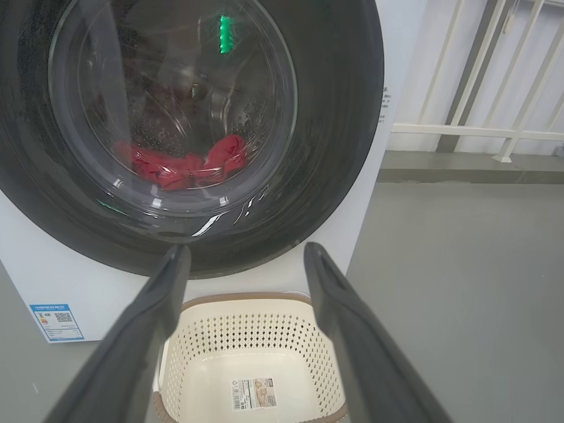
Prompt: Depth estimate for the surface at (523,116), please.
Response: ~141.0 centimeters

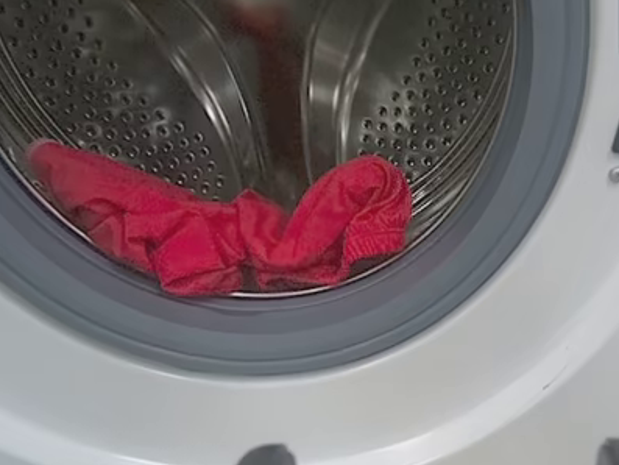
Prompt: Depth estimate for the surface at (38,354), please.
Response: ~46.1 centimeters

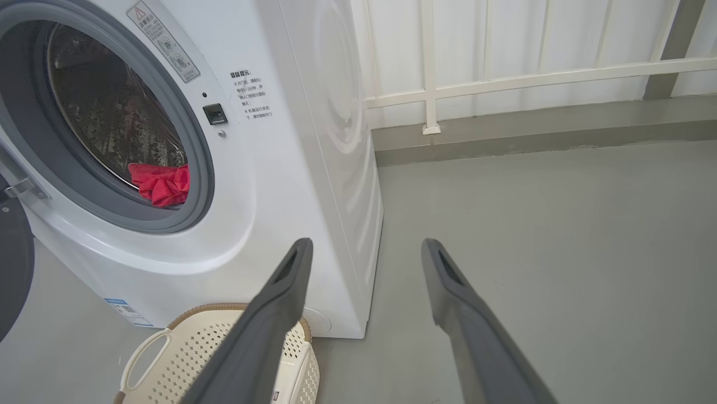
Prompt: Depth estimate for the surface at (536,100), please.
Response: ~115.8 centimeters

